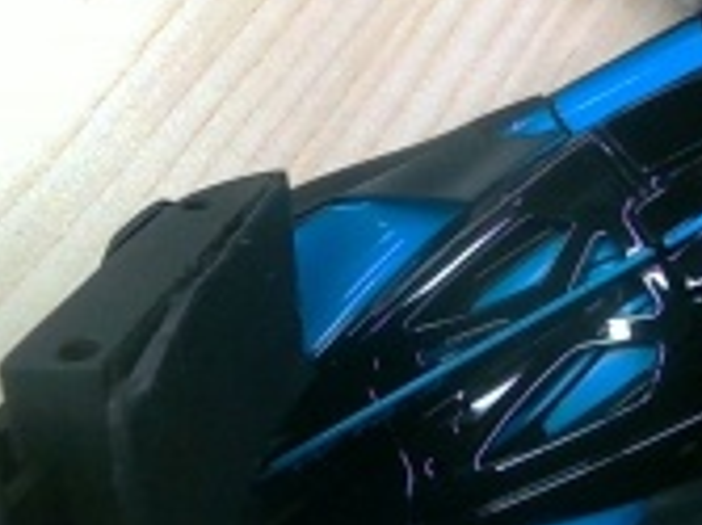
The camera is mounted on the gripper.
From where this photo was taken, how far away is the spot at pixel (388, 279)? 9.5 centimetres
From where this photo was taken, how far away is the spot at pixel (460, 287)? 10.2 centimetres
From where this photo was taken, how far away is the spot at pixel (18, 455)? 7.1 centimetres
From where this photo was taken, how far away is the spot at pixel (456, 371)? 9.1 centimetres
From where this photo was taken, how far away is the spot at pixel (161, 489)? 7.1 centimetres
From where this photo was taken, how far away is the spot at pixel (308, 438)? 8.8 centimetres
